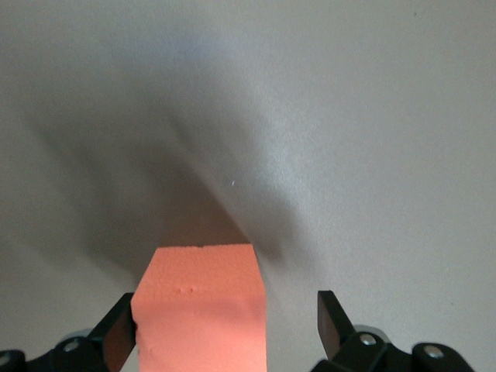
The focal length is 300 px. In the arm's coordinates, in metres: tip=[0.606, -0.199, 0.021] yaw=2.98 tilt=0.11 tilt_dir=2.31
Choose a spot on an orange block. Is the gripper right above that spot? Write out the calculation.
Orange block: at (201, 306)
Where the gripper would land: (230, 296)
Error right in the image ~ -0.013 m
Error up in the image ~ 0.016 m (as if seen from straight overhead; perspective puts the point's pixel below the landing spot)
Image right, in the arm's axes = (cos(yaw), sin(yaw)) = (cos(2.98), sin(2.98)) = (-0.987, 0.161)
Image up, in the arm's axes = (-sin(yaw), cos(yaw)) = (-0.161, -0.987)
Move = error right * image right + error up * image up = -0.013 * (-0.987, 0.161) + 0.016 * (-0.161, -0.987) = (0.010, -0.018) m
Goal = tip + move = (0.606, -0.199) + (0.010, -0.018) = (0.616, -0.217) m
Length of the move = sqrt(0.010**2 + (-0.018)**2) = 0.021 m
Lined up (within 0.02 m)? 0.021 >= 0.02, so no
